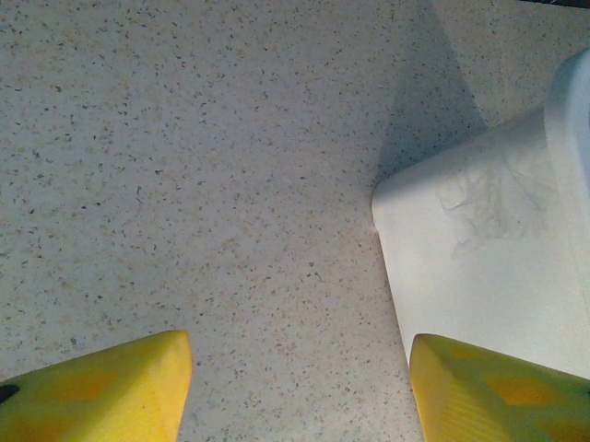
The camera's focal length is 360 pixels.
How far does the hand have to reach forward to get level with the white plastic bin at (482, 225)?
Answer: 4.4 inches
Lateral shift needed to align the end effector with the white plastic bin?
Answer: right: 4.0 inches
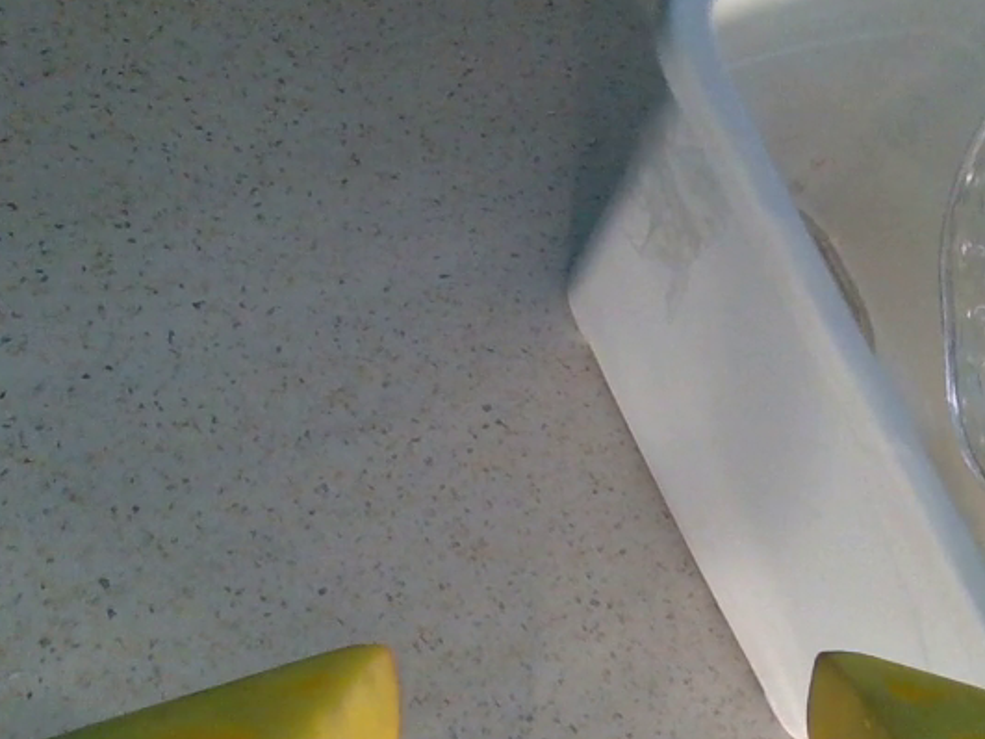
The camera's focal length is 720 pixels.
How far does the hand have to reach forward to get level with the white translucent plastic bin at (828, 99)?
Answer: 12.3 inches
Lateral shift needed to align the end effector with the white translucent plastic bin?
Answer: right: 4.2 inches
